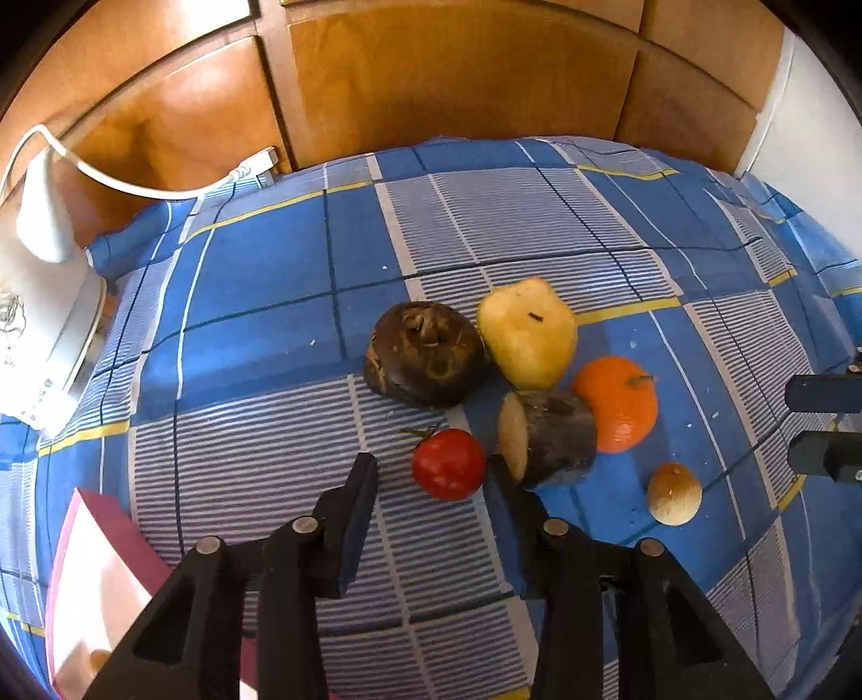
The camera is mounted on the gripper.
Between the red tomato located at [447, 462] and the yellow fruit located at [528, 329], which one is actually smaller?
Answer: The red tomato.
What horizontal direction, left or right, takes the orange fruit located at [618, 390] to the red tomato located at [447, 462] in this picture?
Answer: Left.
Picture-wise, does getting the yellow fruit located at [528, 329] to the red tomato located at [447, 462] require moving it down or up?
Answer: Down.
The location of the yellow fruit located at [528, 329]: how do I move the orange fruit located at [618, 390] there, using the camera's left/right, up/down and forward/back? Measure in inches.
Answer: Left 1.4 inches; up 0.8 inches; forward 0.1 inches.
